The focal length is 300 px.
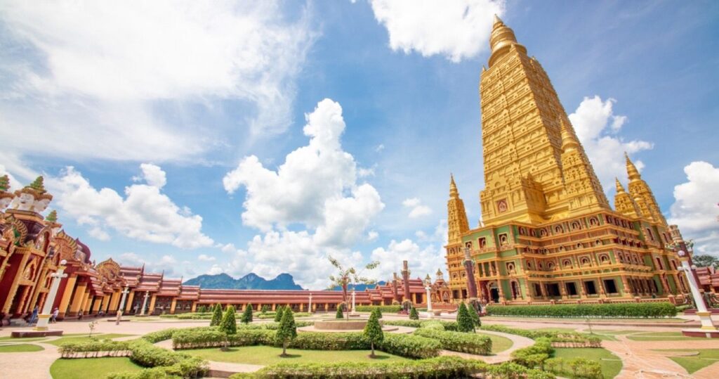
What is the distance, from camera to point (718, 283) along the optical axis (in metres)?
43.2

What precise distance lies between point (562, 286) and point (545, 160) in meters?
20.2

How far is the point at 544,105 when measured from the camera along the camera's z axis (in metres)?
55.8

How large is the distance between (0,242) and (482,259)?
157ft

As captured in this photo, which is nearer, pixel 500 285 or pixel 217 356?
pixel 217 356

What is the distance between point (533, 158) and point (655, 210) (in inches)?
861

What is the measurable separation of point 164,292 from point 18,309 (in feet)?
72.6

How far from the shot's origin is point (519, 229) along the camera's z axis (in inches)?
1690

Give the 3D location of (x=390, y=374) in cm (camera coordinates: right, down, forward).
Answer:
(90, 546, 898)

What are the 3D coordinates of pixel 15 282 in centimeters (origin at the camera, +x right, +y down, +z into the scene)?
(-2269, 611, 2002)

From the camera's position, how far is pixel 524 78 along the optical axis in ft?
185

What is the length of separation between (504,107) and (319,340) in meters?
58.0

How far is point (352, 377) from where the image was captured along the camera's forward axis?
348 inches

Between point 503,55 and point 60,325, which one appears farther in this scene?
point 503,55

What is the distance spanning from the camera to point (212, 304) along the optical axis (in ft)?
148

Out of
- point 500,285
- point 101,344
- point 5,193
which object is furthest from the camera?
point 500,285

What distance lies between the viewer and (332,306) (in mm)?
54969

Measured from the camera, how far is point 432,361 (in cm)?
942

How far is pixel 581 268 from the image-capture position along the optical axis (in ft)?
126

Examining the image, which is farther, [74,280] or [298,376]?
[74,280]

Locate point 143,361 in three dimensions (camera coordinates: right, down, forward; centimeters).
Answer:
(-766, 610, 1077)

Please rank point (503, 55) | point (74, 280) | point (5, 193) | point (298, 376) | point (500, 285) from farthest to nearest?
point (503, 55)
point (500, 285)
point (74, 280)
point (5, 193)
point (298, 376)

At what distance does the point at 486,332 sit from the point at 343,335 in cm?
1180
